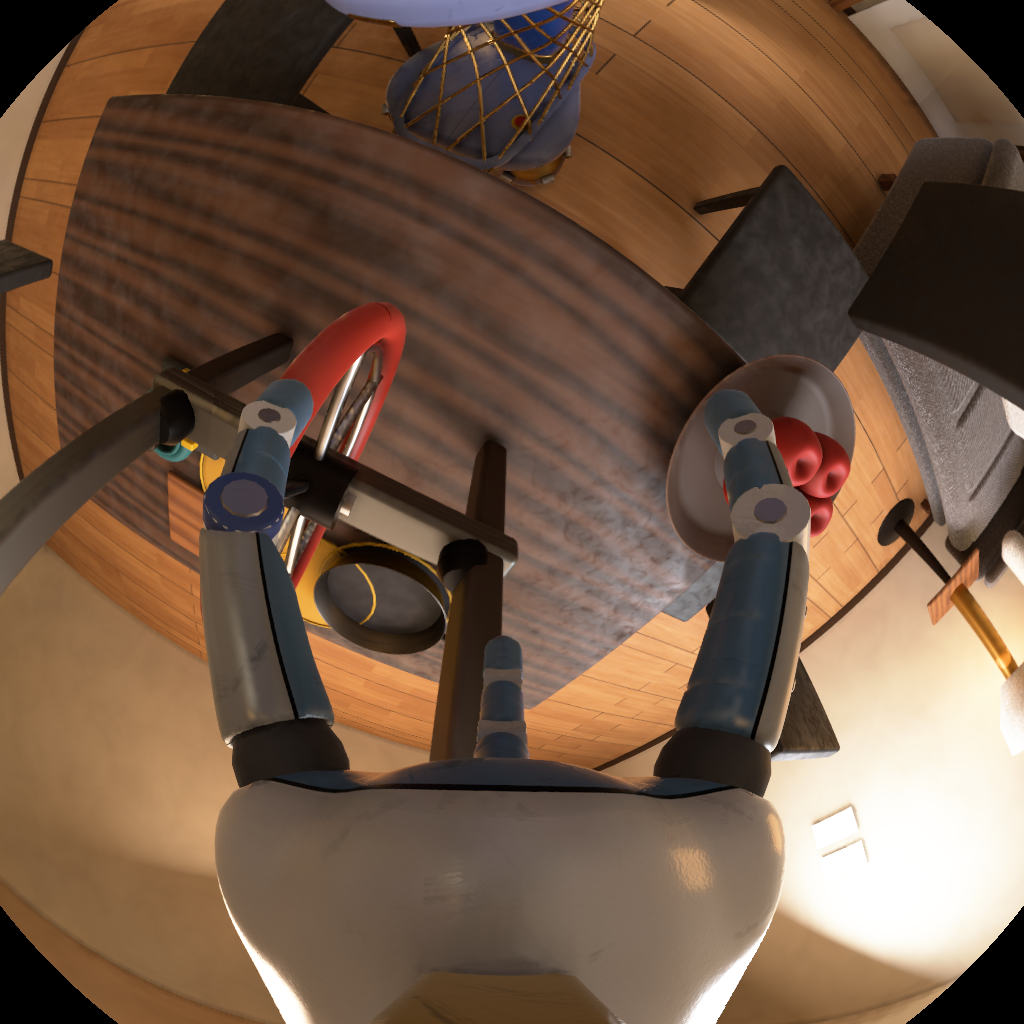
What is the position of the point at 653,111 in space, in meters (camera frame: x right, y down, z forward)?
(0.426, -1.207, 0.666)

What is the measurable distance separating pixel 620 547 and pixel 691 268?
968 millimetres

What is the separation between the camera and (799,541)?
0.198ft

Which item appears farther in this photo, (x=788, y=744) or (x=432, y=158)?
(x=788, y=744)

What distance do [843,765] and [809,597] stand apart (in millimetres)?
1157

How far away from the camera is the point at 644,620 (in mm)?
762

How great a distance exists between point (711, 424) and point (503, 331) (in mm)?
403

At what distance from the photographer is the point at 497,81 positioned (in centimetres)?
49.9

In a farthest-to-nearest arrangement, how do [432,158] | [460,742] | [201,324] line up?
[201,324] > [432,158] > [460,742]

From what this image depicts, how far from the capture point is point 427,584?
0.646 m

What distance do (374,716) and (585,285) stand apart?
3.109 m

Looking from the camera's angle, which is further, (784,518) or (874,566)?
(874,566)

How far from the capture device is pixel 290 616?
0.057 m

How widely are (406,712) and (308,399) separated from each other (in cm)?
294.2

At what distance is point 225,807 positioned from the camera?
3.0 centimetres

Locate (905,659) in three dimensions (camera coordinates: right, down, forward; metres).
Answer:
(2.392, 0.897, 1.368)

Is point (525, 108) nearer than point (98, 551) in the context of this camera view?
Yes

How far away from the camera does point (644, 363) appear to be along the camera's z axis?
46.8 cm

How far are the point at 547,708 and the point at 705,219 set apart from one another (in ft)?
9.147

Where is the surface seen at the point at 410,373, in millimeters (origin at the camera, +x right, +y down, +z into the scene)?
(-133, -182, 478)

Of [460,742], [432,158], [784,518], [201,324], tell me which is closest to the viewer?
[784,518]

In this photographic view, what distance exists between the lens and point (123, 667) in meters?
1.809

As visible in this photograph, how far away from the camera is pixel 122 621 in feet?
6.645
